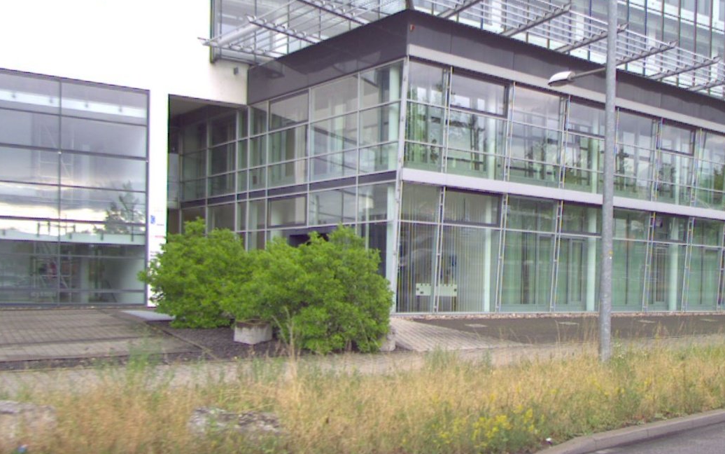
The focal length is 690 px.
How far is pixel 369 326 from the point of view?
13.9 m

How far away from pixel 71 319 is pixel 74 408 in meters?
13.4

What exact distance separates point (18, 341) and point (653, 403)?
1176cm

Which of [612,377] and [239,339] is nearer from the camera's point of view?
[612,377]

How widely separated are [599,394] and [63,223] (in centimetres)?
2127

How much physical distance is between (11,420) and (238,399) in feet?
6.92

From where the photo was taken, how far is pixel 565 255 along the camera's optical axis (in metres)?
26.4

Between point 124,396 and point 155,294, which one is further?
point 155,294

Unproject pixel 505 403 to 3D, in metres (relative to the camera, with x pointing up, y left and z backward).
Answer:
(-1.83, -1.55, -7.30)

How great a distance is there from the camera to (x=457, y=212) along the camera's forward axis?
25018 millimetres

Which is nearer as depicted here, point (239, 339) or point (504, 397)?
point (504, 397)

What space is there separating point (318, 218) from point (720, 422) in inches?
702

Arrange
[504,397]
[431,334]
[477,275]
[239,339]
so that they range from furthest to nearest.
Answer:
1. [477,275]
2. [431,334]
3. [239,339]
4. [504,397]

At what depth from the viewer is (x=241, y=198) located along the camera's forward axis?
2777cm

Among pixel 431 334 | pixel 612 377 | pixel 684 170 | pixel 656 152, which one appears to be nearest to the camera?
pixel 612 377

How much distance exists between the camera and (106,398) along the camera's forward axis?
669 cm

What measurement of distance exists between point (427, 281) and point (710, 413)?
16238mm

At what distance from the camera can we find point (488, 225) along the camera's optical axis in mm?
22867

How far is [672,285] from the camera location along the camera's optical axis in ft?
94.6

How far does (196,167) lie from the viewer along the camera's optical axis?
32.2 meters

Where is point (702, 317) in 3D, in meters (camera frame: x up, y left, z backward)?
(-3.28, -12.90, -25.35)

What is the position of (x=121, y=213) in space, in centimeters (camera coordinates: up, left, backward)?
(47, 969, -2904)

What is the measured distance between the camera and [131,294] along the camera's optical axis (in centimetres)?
2765
